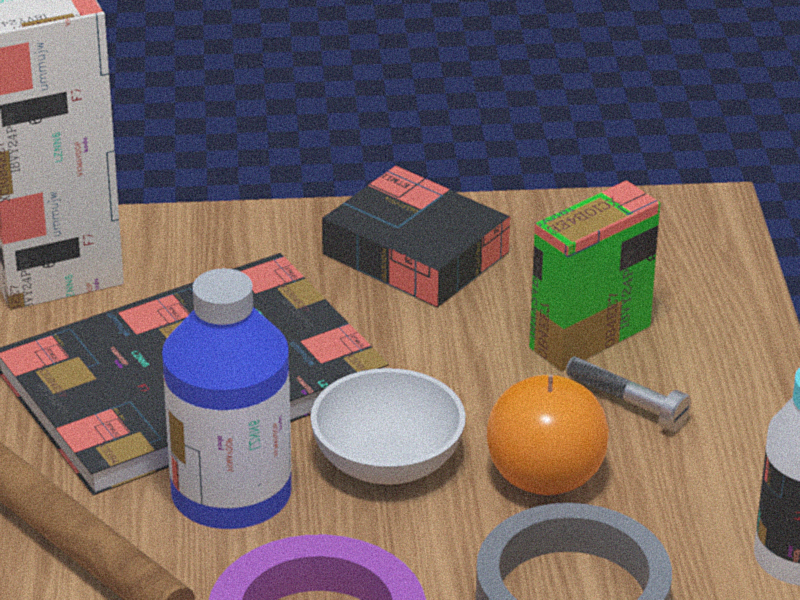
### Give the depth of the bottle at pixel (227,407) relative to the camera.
129 cm

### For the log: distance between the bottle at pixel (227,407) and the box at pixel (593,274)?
25 cm

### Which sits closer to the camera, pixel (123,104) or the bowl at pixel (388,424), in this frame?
the bowl at pixel (388,424)

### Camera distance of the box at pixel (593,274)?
143 cm

